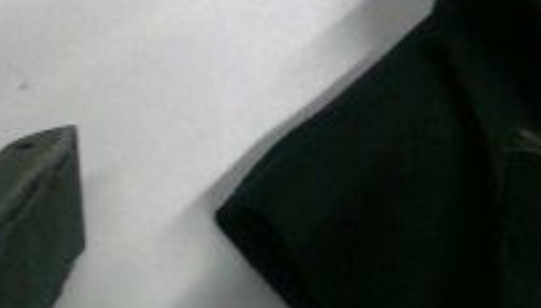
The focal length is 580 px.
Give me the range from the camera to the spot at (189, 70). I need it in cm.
The spot at (189, 70) sits about 13.1cm away.
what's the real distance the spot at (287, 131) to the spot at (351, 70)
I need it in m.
Around 0.029m.
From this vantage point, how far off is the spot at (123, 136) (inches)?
I'd estimate 4.6in.
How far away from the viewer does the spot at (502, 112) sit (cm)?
Approximately 13.1cm.
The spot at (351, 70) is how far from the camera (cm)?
I'd say 15.2cm.
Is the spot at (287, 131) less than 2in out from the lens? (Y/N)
N.
